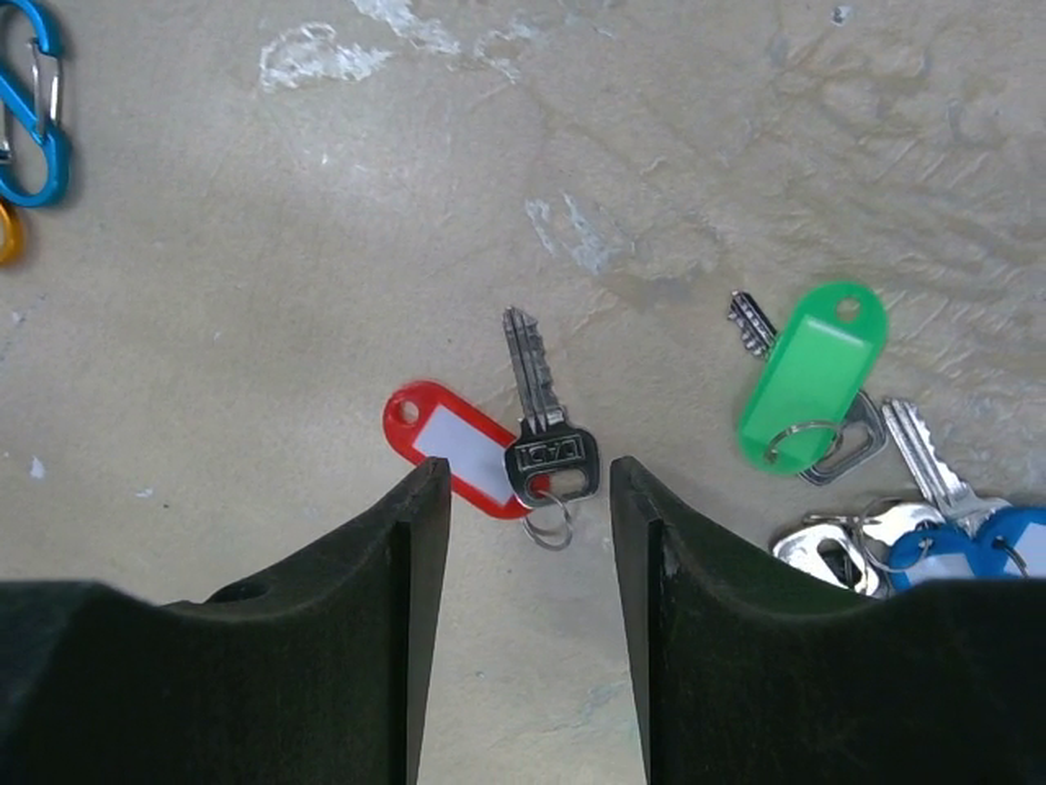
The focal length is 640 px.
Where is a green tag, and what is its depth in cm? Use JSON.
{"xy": [811, 376], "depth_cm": 15.0}
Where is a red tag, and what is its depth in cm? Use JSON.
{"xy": [445, 445], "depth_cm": 17.3}
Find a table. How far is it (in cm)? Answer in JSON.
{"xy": [245, 246], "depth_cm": 16.8}
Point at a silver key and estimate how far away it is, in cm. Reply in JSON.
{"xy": [535, 393], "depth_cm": 16.6}
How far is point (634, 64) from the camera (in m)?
0.142
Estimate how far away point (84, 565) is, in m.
0.207
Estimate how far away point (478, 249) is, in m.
0.159
